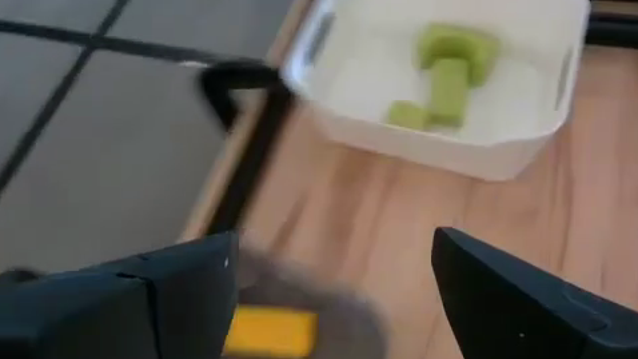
range to the spot at (501, 119) - 36.0 centimetres
distance camera to the spot at (403, 124) - 35.5 centimetres
line length the spot at (543, 194) to the spot at (403, 124) - 11.6 centimetres
nearer the camera, the spot at (39, 14) or the spot at (543, 194) - the spot at (543, 194)
the spot at (171, 84) camera range - 163.6 centimetres
